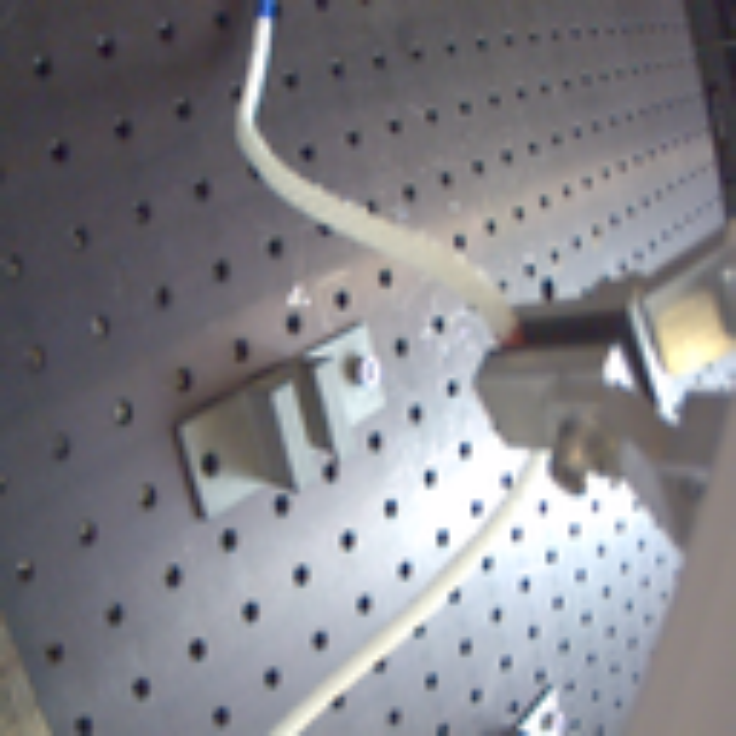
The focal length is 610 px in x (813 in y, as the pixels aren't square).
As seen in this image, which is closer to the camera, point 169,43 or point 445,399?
point 169,43

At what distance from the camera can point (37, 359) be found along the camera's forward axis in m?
0.190

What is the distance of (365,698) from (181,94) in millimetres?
214

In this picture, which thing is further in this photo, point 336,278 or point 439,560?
point 439,560

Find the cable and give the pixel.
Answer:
(342, 227)

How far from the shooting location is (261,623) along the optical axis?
23.7 cm

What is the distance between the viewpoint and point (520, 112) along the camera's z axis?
33.3cm

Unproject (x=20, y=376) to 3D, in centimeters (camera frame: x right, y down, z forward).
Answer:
(-12.1, 0.1, 18.3)

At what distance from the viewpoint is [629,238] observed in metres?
0.405

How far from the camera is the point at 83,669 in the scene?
0.194 meters

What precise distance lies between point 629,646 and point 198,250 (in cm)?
37.4

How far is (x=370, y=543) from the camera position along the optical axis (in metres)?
0.270

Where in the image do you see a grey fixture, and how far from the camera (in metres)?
(278, 422), 0.211 metres

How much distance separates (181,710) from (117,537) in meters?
0.059

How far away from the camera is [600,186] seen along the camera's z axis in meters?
0.383

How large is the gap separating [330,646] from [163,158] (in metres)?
0.169

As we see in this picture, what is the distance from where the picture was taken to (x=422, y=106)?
0.945 ft

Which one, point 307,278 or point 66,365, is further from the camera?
point 307,278

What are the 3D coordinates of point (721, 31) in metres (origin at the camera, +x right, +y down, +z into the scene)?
(0.815, -0.601, 1.177)
